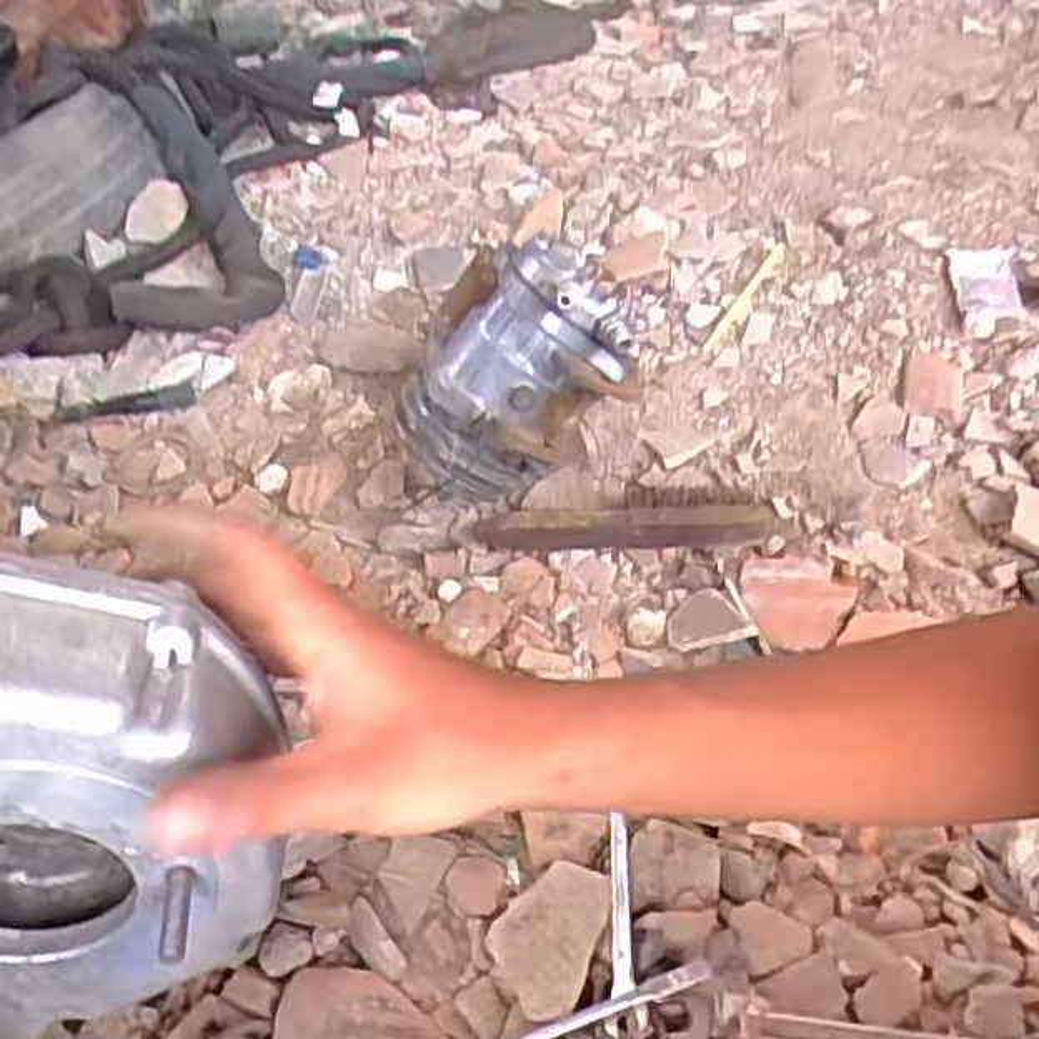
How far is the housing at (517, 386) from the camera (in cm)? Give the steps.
Edge pixels: (419, 463), (600, 285)
Actual size ≈ 21.5 cm
Size in pixels = sqrt((600 - 419)^2 + (463 - 285)^2) = 254 px
Focal length ≈ 1000 px
Distance = focal length * actual size / size in pixels = 1000 * 21.5 / 254 = 84.6 cm
